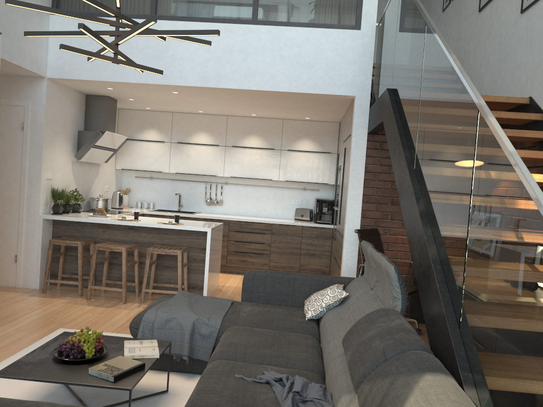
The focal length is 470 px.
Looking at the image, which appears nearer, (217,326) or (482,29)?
(217,326)

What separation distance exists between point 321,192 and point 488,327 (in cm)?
586

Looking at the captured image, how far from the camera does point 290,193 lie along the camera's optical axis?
7.55m

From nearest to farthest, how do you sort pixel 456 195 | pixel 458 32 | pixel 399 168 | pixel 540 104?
pixel 456 195 → pixel 399 168 → pixel 540 104 → pixel 458 32

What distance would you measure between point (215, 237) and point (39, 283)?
2.06 m

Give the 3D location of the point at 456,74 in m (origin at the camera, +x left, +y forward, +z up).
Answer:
(-0.89, 2.27, 0.62)

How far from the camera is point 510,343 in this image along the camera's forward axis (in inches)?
59.3

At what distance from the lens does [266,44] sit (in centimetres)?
511

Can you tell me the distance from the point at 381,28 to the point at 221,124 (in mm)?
3077

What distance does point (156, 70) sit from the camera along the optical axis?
279cm

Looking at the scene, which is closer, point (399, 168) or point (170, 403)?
point (170, 403)

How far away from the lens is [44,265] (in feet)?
17.9

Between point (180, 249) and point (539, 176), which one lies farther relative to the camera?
point (180, 249)

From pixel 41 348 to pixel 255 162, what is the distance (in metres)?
4.90

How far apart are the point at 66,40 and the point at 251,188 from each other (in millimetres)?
3437

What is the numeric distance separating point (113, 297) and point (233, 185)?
295cm

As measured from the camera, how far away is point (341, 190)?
584 centimetres

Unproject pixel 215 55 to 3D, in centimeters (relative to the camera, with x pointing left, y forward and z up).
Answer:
(61, 515, 162)

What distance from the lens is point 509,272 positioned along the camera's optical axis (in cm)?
155

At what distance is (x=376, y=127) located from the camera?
4.56 metres

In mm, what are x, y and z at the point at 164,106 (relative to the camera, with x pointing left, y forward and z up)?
(1540, 6777, 1402)

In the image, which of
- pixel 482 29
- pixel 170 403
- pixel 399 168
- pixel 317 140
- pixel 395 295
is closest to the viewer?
pixel 395 295

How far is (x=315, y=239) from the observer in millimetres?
6961
